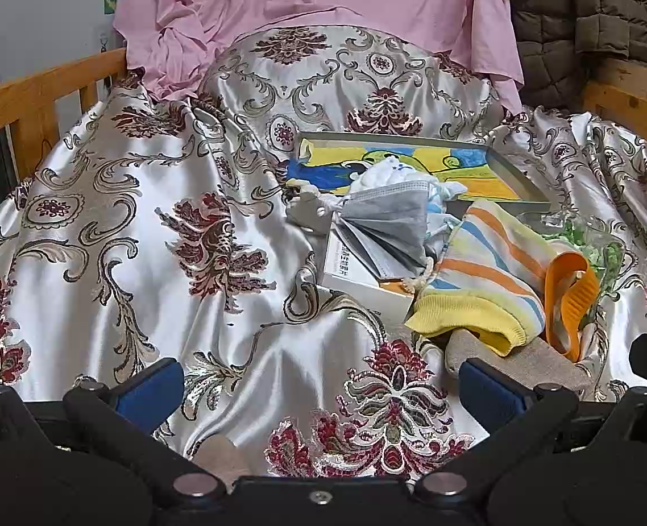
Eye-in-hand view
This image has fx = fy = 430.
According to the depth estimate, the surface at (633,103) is 25.7 in from the camera.
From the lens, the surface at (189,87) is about 32.3 in away.
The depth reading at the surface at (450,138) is 30.6 in.
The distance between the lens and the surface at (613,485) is 2.0 in.
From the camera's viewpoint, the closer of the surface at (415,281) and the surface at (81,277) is the surface at (81,277).
